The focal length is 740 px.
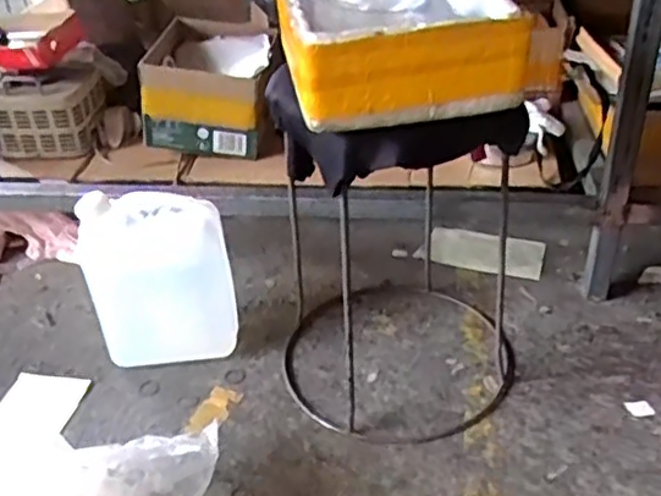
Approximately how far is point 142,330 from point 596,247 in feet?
2.370

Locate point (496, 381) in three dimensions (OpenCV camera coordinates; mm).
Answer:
(245, 197, 1075)

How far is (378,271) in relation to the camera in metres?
1.356

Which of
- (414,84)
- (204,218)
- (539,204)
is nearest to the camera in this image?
(414,84)

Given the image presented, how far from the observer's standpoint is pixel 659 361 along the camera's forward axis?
1.098m

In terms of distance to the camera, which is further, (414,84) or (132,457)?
(132,457)

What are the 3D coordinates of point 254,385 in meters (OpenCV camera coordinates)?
(-0.112, 0.204, 1.094)

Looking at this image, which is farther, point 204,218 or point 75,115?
point 75,115

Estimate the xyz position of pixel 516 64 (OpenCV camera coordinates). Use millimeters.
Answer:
(177, -175, 703)

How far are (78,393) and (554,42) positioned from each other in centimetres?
97.7

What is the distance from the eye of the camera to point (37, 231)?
134.9 centimetres

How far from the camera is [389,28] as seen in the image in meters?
0.674

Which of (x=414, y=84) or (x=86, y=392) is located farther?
(x=86, y=392)

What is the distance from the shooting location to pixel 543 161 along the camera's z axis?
1.292 metres

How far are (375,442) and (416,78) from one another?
0.516 meters

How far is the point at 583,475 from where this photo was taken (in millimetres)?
943

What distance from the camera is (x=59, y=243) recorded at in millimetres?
1344

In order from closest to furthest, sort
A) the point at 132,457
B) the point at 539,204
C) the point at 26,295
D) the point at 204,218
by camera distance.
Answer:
the point at 132,457, the point at 204,218, the point at 539,204, the point at 26,295

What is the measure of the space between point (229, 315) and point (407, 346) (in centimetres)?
28.0

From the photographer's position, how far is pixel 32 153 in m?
1.366

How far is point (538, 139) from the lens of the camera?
4.211 ft

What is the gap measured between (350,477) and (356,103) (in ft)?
1.666

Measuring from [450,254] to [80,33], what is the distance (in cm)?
77.7
